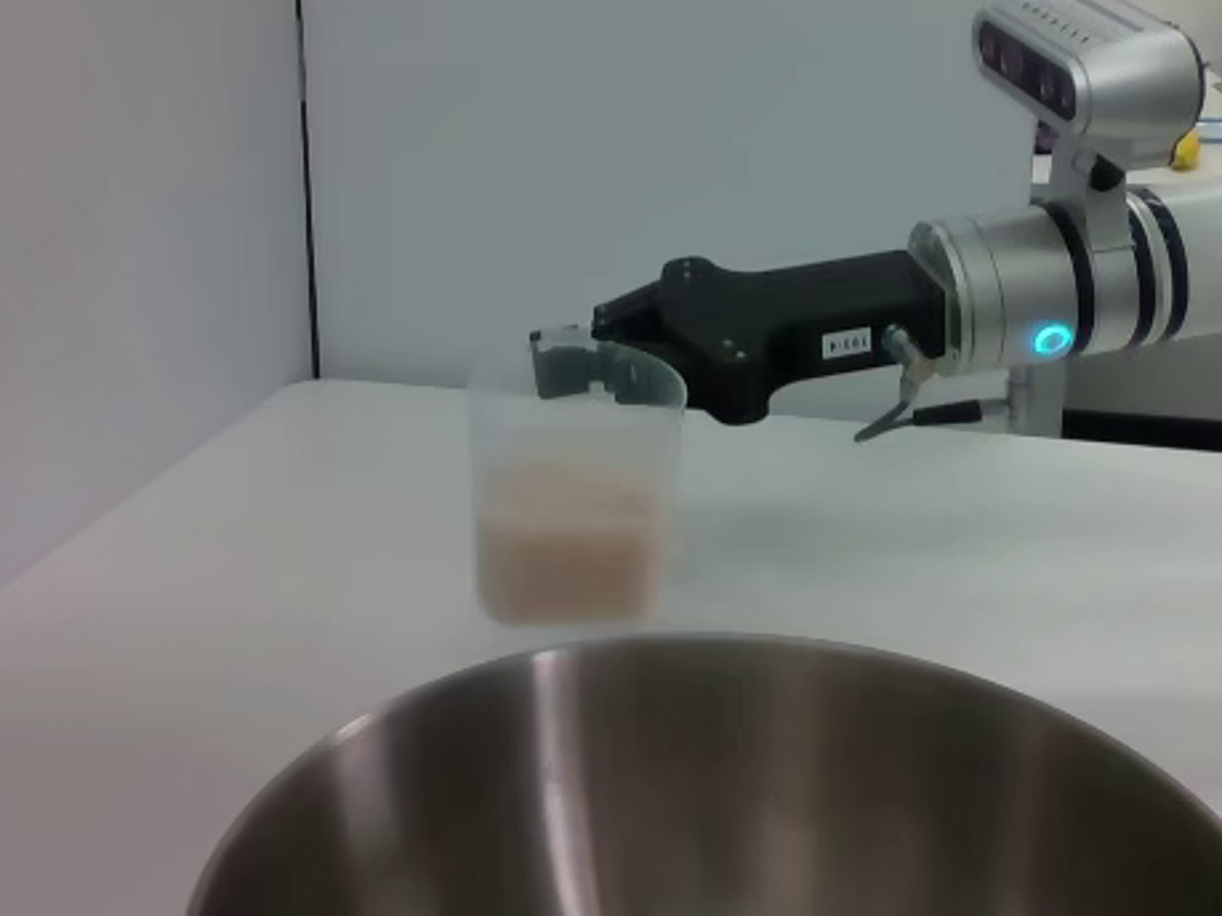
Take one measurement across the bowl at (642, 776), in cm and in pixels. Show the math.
True span: about 18.9 cm
Opposite edges: (280, 776), (1164, 776)
Span in the image = 1164 - 280 = 884 px
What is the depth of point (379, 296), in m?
0.924
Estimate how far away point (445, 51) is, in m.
0.871
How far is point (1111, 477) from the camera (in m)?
0.770
